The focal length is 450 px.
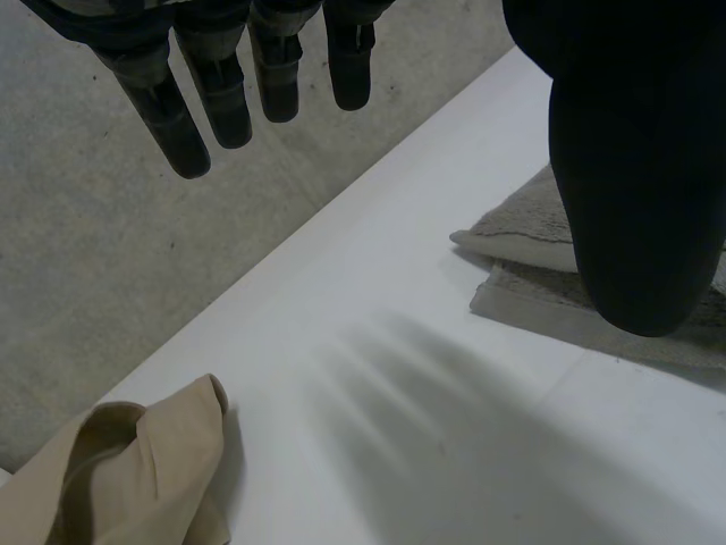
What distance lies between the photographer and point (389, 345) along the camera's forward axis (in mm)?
308

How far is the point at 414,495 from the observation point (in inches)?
8.03

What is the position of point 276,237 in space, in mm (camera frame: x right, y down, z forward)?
(-136, -60, 692)

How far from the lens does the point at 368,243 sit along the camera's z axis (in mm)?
472

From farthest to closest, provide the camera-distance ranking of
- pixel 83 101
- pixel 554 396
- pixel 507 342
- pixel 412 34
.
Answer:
pixel 412 34 > pixel 83 101 > pixel 507 342 > pixel 554 396

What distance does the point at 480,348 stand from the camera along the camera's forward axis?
0.254 metres

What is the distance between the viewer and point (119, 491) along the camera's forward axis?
0.831 feet

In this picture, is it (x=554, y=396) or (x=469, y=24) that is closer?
(x=554, y=396)

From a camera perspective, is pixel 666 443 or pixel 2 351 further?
pixel 2 351

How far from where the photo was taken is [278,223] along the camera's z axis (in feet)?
2.261

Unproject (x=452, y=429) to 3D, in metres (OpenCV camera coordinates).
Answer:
(0.044, 0.076, 0.221)

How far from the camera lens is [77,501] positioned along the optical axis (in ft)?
0.836

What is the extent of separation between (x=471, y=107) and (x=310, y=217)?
0.293 m

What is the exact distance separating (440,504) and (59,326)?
0.597 meters

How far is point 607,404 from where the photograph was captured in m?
0.185

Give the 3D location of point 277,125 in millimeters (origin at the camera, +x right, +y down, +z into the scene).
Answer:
(-129, -224, 660)

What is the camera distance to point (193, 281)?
653 mm

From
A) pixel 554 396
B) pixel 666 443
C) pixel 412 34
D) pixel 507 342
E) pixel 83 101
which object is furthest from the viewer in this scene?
pixel 412 34

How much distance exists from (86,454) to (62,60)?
0.496 m

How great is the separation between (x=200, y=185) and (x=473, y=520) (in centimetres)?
57.8

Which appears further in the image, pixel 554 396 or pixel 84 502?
pixel 84 502

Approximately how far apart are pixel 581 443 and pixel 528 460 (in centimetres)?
2.3

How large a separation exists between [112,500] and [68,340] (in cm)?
43.7
